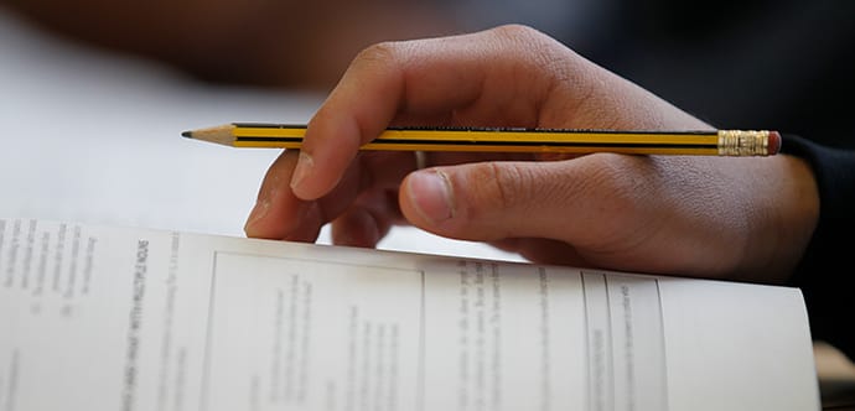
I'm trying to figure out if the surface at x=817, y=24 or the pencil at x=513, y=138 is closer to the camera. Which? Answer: the pencil at x=513, y=138
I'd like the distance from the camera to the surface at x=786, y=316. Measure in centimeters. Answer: roughly 36.9 centimeters
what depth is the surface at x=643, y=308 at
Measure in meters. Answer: roughly 0.361 meters
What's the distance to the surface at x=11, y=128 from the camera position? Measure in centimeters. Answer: roughly 52.9 centimeters
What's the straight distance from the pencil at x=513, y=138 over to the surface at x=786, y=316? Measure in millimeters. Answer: roughly 97 millimeters
